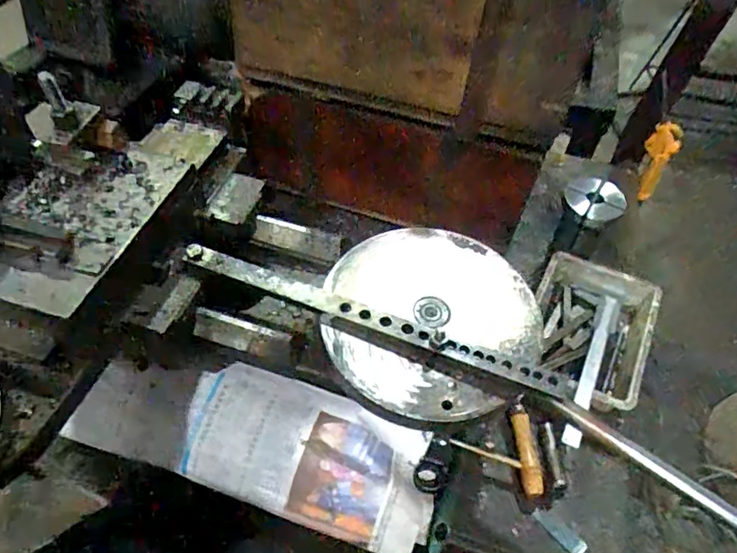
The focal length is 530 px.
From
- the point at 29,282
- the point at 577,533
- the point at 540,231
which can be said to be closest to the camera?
the point at 29,282

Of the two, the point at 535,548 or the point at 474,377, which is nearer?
the point at 474,377

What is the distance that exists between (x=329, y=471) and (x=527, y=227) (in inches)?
15.26

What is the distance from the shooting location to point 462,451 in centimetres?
51.1

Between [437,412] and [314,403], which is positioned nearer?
[437,412]

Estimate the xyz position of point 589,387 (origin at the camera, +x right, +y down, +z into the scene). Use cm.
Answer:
(21.8, 10.9, 52.4)

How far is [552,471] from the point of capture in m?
0.508

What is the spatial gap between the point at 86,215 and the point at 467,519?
0.424m

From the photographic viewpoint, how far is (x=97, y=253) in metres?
0.402

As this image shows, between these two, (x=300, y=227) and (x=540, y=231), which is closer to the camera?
(x=300, y=227)

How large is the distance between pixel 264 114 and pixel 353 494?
34.3 centimetres

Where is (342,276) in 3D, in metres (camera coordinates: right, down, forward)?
(-0.023, 0.000, 0.470)

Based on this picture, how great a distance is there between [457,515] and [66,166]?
46.2 cm

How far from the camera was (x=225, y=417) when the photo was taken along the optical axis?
0.500m

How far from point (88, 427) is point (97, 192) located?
22.7cm

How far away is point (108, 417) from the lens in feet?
1.668

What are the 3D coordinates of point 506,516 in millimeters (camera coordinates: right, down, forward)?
(127, 221, 490)

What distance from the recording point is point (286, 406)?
1.650 ft

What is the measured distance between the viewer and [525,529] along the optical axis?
48.4cm

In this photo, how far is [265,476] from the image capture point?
19.06 inches

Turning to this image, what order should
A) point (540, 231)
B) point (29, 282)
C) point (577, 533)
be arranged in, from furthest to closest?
point (540, 231)
point (577, 533)
point (29, 282)

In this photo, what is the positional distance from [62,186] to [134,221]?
0.082m

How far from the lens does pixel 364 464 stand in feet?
1.564
